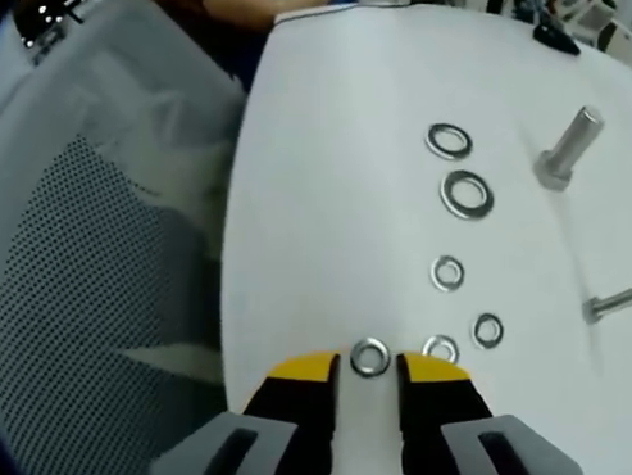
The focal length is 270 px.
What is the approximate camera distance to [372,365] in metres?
0.120

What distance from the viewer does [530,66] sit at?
207mm

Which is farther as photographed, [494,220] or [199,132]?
[199,132]

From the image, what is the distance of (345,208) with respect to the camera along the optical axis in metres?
0.159

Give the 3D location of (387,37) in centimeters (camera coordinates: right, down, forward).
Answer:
(7.4, -23.5, 24.9)

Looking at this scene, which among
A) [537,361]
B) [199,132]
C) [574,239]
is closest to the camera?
[537,361]

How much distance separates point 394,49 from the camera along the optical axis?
234mm

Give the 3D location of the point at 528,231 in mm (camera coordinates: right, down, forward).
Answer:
(130, -3, 131)

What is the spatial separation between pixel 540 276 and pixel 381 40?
289 millimetres

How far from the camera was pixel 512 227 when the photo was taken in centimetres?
13.4

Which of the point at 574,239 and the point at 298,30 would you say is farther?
the point at 298,30

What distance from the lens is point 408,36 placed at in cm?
24.8

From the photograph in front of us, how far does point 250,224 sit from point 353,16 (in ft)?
1.125

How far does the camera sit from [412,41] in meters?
0.241

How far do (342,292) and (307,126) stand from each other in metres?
0.127

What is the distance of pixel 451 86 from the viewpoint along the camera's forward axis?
0.196m

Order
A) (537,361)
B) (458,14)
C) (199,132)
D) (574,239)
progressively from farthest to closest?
(458,14)
(199,132)
(574,239)
(537,361)

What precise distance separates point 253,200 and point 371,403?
136 mm

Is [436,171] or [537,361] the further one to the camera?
[436,171]

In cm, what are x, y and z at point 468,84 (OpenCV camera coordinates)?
(13.7, -14.6, 19.6)

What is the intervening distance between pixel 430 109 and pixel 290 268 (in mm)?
161

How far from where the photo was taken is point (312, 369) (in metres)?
0.090

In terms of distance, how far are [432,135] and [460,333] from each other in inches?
5.31
